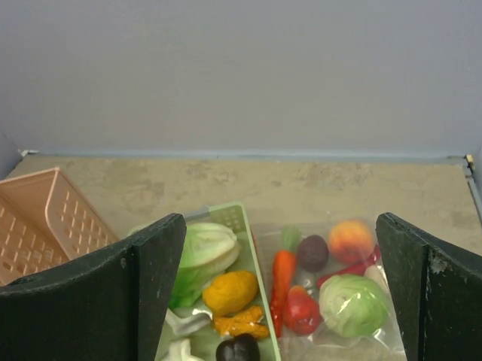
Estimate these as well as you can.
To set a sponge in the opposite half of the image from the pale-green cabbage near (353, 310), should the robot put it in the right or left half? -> Left
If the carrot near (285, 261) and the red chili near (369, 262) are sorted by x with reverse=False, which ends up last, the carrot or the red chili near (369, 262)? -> The red chili
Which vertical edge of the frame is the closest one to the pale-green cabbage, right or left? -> Right
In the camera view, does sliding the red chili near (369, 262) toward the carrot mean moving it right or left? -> Left
